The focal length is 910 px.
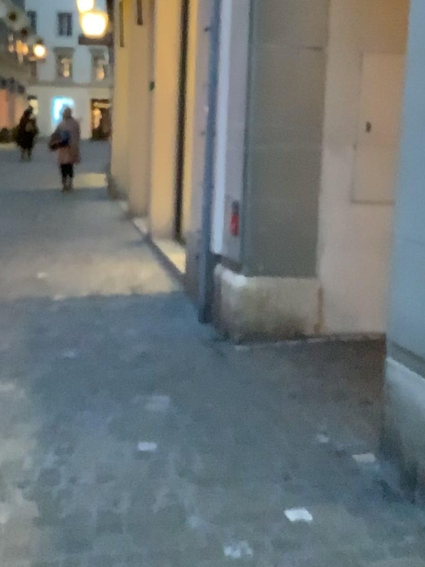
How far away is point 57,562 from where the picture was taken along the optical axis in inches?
105

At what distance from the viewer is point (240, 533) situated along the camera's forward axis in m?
2.89

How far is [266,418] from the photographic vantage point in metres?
4.01

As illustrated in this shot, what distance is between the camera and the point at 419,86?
3.04 m

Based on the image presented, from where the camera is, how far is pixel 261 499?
3.15m

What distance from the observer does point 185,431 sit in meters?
3.82

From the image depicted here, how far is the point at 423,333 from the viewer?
3129 millimetres

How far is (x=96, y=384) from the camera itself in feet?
14.5

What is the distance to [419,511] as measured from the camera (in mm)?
3073
